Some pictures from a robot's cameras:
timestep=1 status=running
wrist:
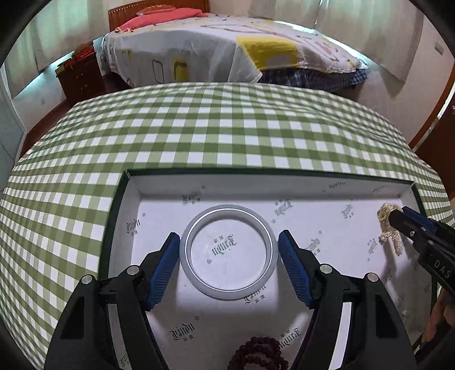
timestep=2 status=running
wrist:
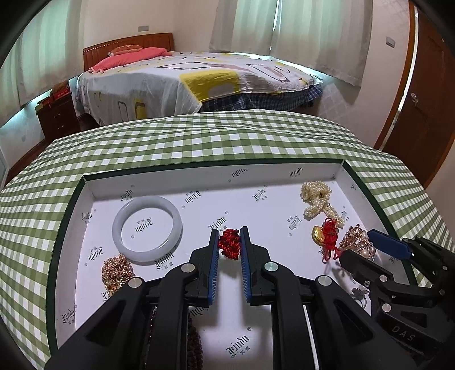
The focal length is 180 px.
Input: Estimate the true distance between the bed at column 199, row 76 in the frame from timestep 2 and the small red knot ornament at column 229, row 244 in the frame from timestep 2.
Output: Around 44.3 centimetres.
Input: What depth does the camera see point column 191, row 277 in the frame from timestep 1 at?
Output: Around 11.0 centimetres.
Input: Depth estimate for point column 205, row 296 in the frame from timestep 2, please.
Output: Around 6.2 centimetres.
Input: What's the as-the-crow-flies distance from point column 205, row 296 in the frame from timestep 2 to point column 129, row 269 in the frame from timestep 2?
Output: Around 9.5 centimetres.
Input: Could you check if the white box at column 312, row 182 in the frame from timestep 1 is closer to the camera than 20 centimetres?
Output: Yes.
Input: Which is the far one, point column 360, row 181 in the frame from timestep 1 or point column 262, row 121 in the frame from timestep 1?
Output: Point column 262, row 121 in the frame from timestep 1.
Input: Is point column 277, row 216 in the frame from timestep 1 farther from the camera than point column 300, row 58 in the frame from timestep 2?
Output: No.
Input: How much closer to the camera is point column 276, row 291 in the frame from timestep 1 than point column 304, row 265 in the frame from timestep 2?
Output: 2.9 centimetres.
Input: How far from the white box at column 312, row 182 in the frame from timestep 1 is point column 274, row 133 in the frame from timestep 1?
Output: Around 8.6 centimetres.
